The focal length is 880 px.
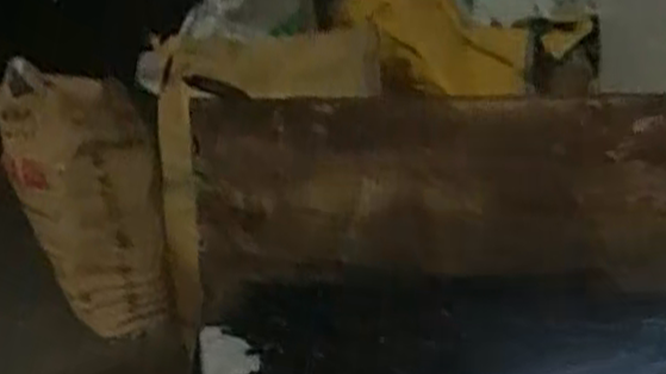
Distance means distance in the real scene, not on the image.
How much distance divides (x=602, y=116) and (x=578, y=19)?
0.94 metres

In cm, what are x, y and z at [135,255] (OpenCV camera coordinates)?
(-36.4, 12.6, 162.7)

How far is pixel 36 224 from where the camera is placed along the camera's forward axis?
1.67 metres

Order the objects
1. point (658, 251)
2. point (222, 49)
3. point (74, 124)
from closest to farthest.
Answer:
point (658, 251) < point (222, 49) < point (74, 124)

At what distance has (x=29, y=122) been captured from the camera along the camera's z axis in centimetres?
160.7

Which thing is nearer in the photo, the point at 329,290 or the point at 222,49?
the point at 329,290

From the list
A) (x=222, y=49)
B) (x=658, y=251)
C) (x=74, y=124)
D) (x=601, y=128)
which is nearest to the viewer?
(x=601, y=128)

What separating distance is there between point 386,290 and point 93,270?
1.20 meters

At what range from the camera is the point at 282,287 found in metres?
0.58

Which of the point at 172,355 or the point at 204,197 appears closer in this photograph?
the point at 204,197

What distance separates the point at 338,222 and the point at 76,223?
117.9cm

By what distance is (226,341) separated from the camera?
0.57m

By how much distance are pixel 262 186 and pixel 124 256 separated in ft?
3.71

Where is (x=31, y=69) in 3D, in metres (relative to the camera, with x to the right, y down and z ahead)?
(-0.557, -0.217, 1.626)

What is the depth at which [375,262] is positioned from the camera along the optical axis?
567 mm

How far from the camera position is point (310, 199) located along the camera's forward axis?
0.55 meters

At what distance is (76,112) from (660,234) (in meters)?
1.20

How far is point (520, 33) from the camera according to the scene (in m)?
1.49

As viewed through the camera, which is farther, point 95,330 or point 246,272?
point 95,330

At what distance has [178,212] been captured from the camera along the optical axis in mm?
1539

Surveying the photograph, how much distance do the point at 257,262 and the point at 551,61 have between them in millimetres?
1110

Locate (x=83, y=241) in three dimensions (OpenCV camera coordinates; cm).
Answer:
(-46.2, 10.1, 164.1)

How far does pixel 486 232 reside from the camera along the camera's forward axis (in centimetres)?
55.3
